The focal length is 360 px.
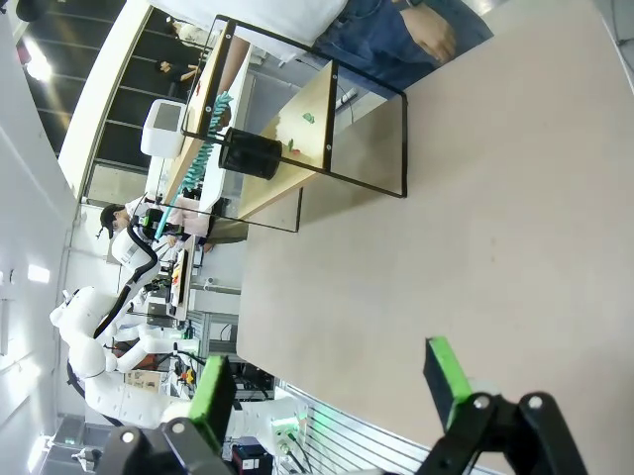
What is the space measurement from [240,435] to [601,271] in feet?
3.375

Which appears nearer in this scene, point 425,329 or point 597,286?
point 597,286

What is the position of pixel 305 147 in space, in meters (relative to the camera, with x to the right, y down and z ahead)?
(-0.008, -0.144, 0.501)

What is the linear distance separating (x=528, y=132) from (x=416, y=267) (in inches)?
10.02

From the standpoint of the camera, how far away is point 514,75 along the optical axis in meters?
0.380

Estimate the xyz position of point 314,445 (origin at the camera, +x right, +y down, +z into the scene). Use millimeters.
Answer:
(9, 553, 914)

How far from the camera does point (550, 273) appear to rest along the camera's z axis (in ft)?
1.052

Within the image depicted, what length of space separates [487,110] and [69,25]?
5.058 metres

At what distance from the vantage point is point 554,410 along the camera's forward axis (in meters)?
0.091

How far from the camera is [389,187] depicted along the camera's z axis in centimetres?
58.4

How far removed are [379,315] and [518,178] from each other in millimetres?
313

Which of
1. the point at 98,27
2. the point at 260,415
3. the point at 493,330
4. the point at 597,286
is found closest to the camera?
the point at 597,286

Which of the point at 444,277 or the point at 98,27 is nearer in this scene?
the point at 444,277

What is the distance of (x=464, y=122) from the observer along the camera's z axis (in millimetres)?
460

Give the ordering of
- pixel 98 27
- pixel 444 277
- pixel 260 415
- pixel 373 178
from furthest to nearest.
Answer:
pixel 98 27 > pixel 260 415 > pixel 373 178 > pixel 444 277

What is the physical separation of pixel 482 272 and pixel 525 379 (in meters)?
0.147

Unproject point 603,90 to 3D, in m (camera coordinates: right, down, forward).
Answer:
(0.310, -0.168, 0.264)

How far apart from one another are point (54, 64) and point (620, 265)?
16.893 feet

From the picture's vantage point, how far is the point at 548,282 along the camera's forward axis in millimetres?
320

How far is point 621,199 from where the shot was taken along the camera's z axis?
0.246 meters

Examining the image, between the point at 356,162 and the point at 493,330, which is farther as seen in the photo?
the point at 356,162

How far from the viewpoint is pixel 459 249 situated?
0.458m

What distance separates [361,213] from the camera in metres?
0.672
